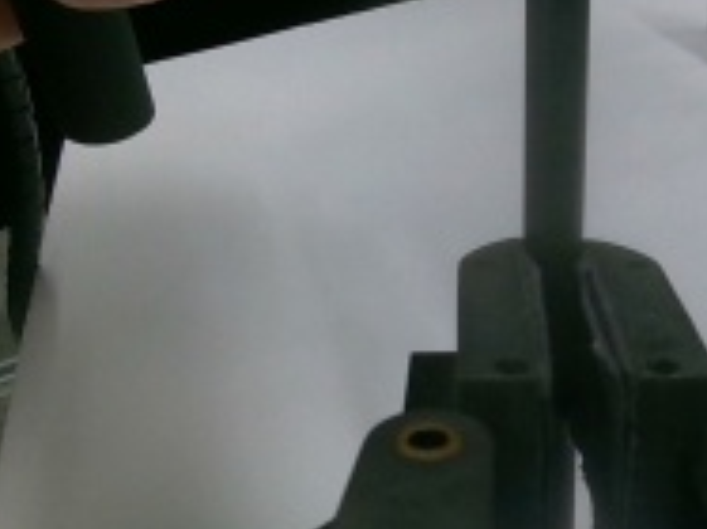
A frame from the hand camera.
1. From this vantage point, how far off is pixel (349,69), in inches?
Close to 16.9 in.
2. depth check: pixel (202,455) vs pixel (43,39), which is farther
Pixel (202,455) is the more distant one.
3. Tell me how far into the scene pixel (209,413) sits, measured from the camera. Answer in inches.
Depth: 10.3 in.
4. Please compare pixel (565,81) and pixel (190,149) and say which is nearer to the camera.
It's pixel (565,81).
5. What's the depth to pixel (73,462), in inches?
Somewhere near 10.2 in.
